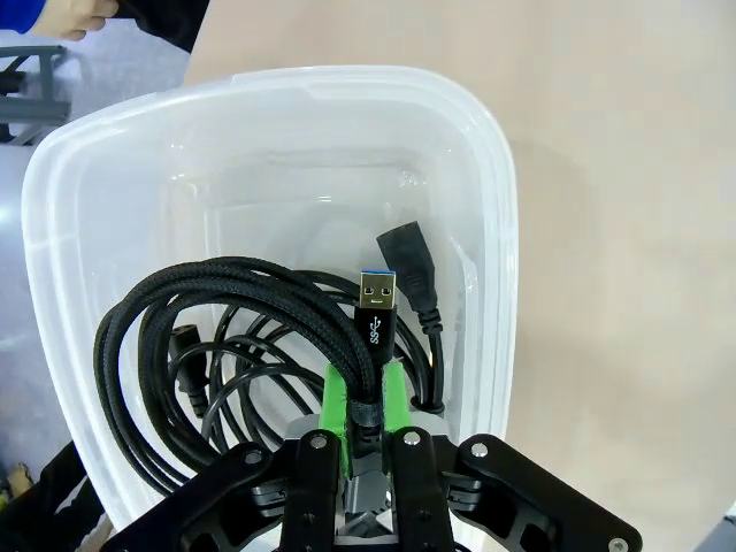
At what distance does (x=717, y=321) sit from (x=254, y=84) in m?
0.322

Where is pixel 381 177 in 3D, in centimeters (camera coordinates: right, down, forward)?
(0.8, -5.9, 22.8)

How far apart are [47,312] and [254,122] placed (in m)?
0.138

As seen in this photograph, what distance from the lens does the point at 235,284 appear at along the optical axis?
0.135 metres

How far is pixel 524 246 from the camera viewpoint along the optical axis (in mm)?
235

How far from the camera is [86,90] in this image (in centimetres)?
114.6

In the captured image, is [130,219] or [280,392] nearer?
[130,219]

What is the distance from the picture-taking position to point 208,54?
22.6 cm

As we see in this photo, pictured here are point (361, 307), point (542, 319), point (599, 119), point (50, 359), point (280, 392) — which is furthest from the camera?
point (280, 392)

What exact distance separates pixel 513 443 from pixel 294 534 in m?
0.243

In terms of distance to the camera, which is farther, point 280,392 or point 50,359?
point 280,392

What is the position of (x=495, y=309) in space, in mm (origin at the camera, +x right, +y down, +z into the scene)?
(43, 9, 136)

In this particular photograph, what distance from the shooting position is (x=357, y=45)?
0.215 metres

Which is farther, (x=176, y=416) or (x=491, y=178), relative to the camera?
(x=176, y=416)

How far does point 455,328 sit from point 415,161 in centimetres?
9.9

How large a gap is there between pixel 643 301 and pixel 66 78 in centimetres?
178.4

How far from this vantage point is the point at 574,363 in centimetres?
25.0

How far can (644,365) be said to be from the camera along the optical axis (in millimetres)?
243

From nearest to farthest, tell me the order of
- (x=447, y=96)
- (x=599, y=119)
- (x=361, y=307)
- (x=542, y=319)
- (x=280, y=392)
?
(x=447, y=96)
(x=361, y=307)
(x=599, y=119)
(x=542, y=319)
(x=280, y=392)

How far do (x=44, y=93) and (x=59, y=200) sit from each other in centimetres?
146.7

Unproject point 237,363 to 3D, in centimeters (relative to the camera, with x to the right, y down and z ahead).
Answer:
(-8.2, 5.1, 25.3)

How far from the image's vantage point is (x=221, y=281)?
0.445 feet

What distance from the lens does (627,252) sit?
0.225 meters
